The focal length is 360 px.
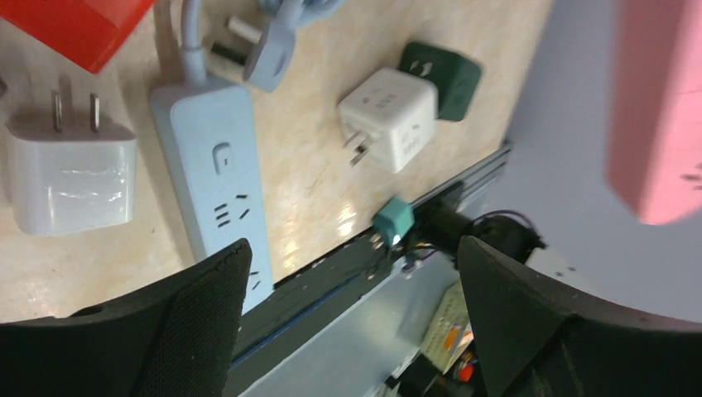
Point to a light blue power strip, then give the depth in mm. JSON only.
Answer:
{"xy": [217, 178], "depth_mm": 197}

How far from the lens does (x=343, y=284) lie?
1.411 feet

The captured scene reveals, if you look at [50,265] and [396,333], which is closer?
[50,265]

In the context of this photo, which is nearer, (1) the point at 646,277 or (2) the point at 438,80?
(2) the point at 438,80

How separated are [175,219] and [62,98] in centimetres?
9.0

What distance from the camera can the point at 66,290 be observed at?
0.190 meters

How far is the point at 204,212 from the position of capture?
0.201 metres

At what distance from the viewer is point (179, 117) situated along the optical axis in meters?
0.166

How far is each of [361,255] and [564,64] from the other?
19.76 inches

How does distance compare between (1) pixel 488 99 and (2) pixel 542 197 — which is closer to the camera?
(1) pixel 488 99

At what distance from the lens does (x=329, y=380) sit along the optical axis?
21.17 inches

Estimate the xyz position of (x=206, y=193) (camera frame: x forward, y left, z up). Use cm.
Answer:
(19.6, 8.3, 0.3)

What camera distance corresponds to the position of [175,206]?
218mm

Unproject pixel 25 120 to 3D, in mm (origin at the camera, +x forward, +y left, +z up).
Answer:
(146, 137, 32)

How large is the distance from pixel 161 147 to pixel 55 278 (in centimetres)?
8.6

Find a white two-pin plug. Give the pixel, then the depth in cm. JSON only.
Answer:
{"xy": [70, 178], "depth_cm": 14.4}

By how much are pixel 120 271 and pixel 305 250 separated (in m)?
0.163

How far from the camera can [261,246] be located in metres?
0.251

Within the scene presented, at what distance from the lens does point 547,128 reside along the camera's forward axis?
2.211ft
